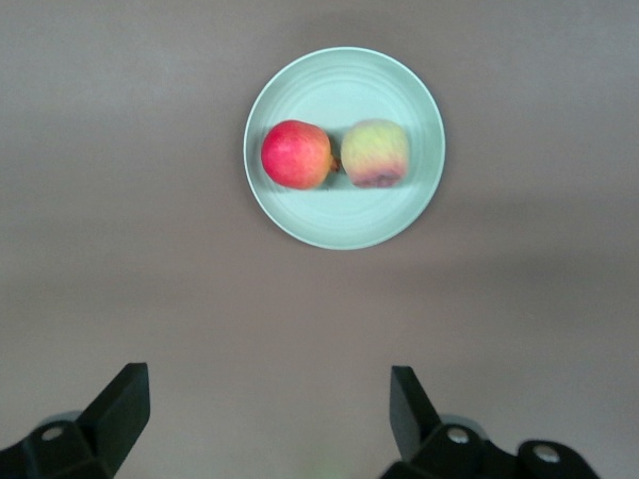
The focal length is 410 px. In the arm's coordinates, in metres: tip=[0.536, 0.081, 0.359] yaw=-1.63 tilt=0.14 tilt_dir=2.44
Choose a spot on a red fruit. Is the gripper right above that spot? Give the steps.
Red fruit: at (296, 159)
Where the gripper would land: (313, 209)
Offset right in the image ≈ -0.013 m
Offset up in the image ≈ 0.065 m
Image right, in the arm's axes = (cos(yaw), sin(yaw)) = (cos(-1.63), sin(-1.63)) = (-0.059, -0.998)
Image up, in the arm's axes = (-sin(yaw), cos(yaw)) = (0.998, -0.059)
Move = offset right × image right + offset up × image up = -0.013 × (-0.059, -0.998) + 0.065 × (0.998, -0.059) = (0.066, 0.009) m
Target = tip + move = (0.536, 0.081) + (0.066, 0.009) = (0.602, 0.090) m
Distance to move = √(0.066² + 0.009²) = 0.067 m
Lined up (within 0.02 m)? 0.067 ≥ 0.02, so no
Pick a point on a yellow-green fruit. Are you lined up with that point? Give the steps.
Yellow-green fruit: at (375, 146)
Where the gripper would land: (313, 209)
Offset right in the image ≈ 0.065 m
Offset up in the image ≈ 0.078 m
Image right, in the arm's axes = (cos(yaw), sin(yaw)) = (cos(-1.63), sin(-1.63)) = (-0.059, -0.998)
Image up, in the arm's axes = (-sin(yaw), cos(yaw)) = (0.998, -0.059)
Move = offset right × image right + offset up × image up = 0.065 × (-0.059, -0.998) + 0.078 × (0.998, -0.059) = (0.074, -0.069) m
Target = tip + move = (0.536, 0.081) + (0.074, -0.069) = (0.610, 0.012) m
Distance to move = √(0.074² + (-0.069)²) = 0.101 m
Lined up (within 0.02 m)? 0.101 ≥ 0.02, so no
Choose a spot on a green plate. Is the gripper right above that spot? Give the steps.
Green plate: at (334, 87)
Where the gripper would land: (313, 209)
Offset right in the image ≈ 0.026 m
Offset up in the image ≈ 0.141 m
Image right, in the arm's axes = (cos(yaw), sin(yaw)) = (cos(-1.63), sin(-1.63)) = (-0.059, -0.998)
Image up, in the arm's axes = (-sin(yaw), cos(yaw)) = (0.998, -0.059)
Move = offset right × image right + offset up × image up = 0.026 × (-0.059, -0.998) + 0.141 × (0.998, -0.059) = (0.139, -0.034) m
Target = tip + move = (0.536, 0.081) + (0.139, -0.034) = (0.675, 0.047) m
Distance to move = √(0.139² + (-0.034)²) = 0.143 m
Lined up (within 0.02 m)? 0.143 ≥ 0.02, so no
